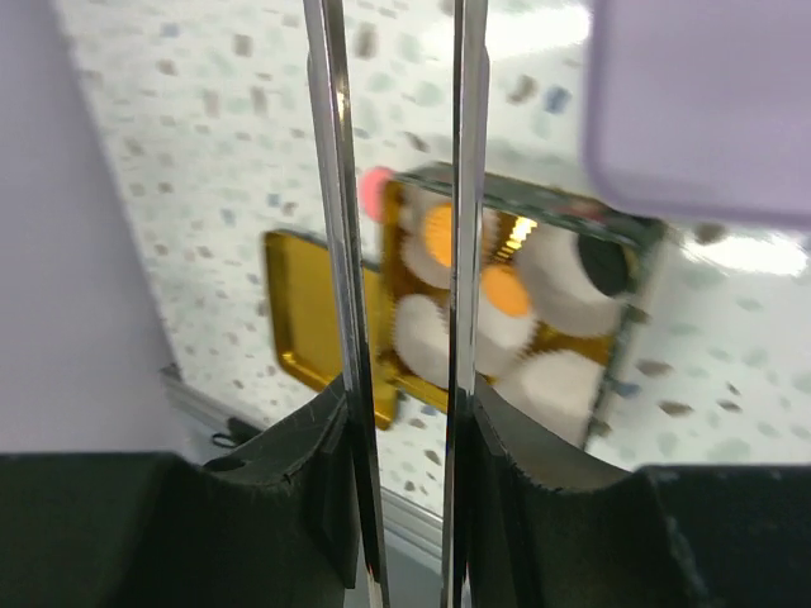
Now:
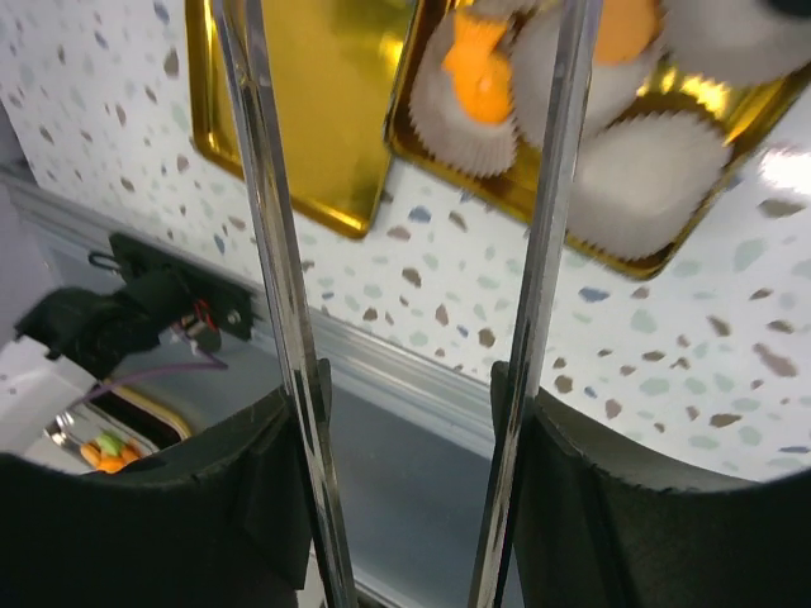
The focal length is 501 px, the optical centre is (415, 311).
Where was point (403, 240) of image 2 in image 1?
[421, 429]
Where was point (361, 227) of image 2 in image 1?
[389, 419]
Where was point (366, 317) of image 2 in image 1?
[407, 488]
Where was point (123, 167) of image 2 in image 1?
[235, 372]
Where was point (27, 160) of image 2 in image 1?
[178, 366]
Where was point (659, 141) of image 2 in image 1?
[557, 368]
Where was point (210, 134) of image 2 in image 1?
[289, 353]
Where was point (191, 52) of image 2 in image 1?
[272, 301]
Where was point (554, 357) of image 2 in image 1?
hidden
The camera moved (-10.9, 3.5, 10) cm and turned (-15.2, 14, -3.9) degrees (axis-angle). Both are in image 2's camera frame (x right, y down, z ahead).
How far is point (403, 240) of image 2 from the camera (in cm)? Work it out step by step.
Same point in image 1: (421, 429)
Lens distortion: small
With the camera's turn undone = (421, 429) rotated by (15.2, -14, 3.9) degrees = (294, 291)
Shift in x = 294 - 403 = -109 px
Pixels from centre = 294 - 415 = -121 px
Depth = (focal length · move right - pixels from centre · move ahead) / shift = (501 · (-10.9) - (-121) · 10) / (-109) = (-5460.9 - (-1210)) / (-109) = -4250.9 / (-109) = 39.0 cm
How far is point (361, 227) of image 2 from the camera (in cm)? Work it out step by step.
Same point in image 1: (389, 419)
Lens distortion: small
With the camera's turn undone = (389, 419) rotated by (15.2, -14, 3.9) degrees = (260, 279)
Shift in x = 260 - 361 = -101 px
Pixels from centre = 260 - 415 = -155 px
Depth = (focal length · move right - pixels from centre · move ahead) / shift = (501 · (-10.9) - (-155) · 10) / (-101) = (-5460.9 - (-1550)) / (-101) = -3910.9 / (-101) = 38.7 cm
